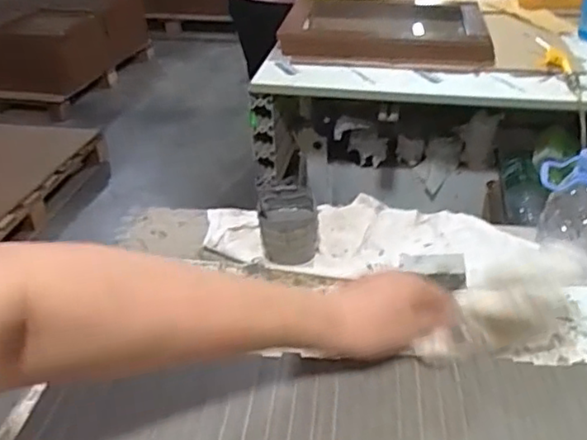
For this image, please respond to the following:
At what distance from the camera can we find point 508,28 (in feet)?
5.074

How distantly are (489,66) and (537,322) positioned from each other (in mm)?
945

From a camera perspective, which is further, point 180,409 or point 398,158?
point 398,158

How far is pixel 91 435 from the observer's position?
1.448 feet

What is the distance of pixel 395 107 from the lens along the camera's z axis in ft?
4.211

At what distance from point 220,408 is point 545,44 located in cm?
118.5

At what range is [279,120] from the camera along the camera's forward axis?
140.6cm

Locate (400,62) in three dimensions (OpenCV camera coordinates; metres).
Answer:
(0.239, -0.351, 1.345)

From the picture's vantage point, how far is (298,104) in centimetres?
153.3

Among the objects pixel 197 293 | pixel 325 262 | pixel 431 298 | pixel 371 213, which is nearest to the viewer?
pixel 197 293

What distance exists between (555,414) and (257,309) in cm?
21.6

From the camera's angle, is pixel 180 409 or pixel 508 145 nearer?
pixel 180 409

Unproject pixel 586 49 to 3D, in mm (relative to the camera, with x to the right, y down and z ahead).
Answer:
(704, -408, 1405)

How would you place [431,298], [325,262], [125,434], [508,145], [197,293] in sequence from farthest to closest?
[508,145] > [325,262] > [431,298] > [125,434] > [197,293]

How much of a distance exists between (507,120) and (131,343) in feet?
4.534

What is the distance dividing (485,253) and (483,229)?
2.29 inches

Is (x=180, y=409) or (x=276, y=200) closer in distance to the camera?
(x=180, y=409)

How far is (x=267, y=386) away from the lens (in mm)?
469

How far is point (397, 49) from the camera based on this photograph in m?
1.337

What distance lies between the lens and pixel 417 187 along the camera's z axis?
1.672 metres

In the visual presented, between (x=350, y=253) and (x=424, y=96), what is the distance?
2.115ft

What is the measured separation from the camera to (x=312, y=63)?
1.361 meters

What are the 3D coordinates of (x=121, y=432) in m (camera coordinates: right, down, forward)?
(-0.114, 0.142, 0.442)
